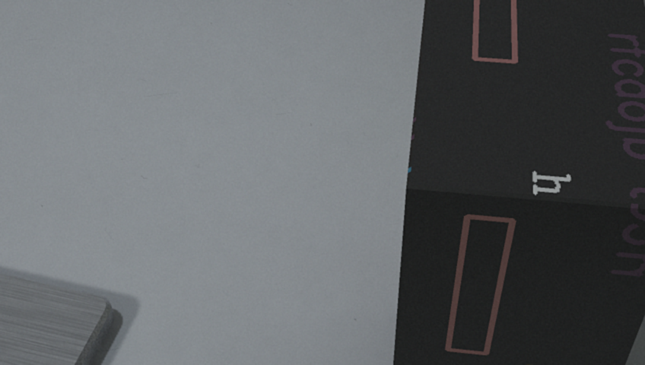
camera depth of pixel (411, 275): 25.2 cm
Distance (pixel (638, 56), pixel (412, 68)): 28.3 cm
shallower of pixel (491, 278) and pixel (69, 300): Pixel (491, 278)
